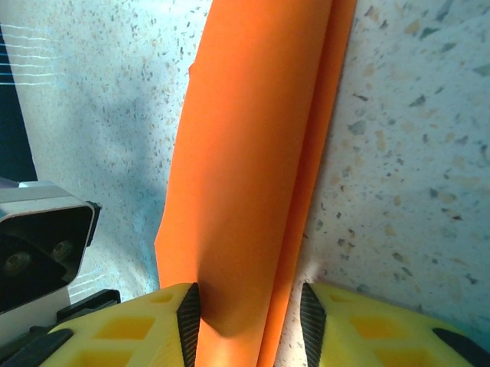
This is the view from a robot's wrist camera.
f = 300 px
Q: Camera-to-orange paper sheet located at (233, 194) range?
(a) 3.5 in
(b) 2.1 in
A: (a)
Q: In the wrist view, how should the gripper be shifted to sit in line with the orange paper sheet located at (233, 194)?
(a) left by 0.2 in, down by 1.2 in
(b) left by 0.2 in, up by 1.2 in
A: (b)
